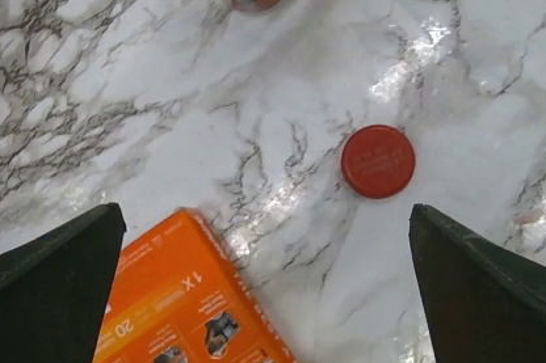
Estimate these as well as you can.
Width-wise, the red cap @ (x=377, y=159) comes in at 3.9 cm.
The image puts the red cap @ (x=377, y=159) at a depth of 27.4 cm.
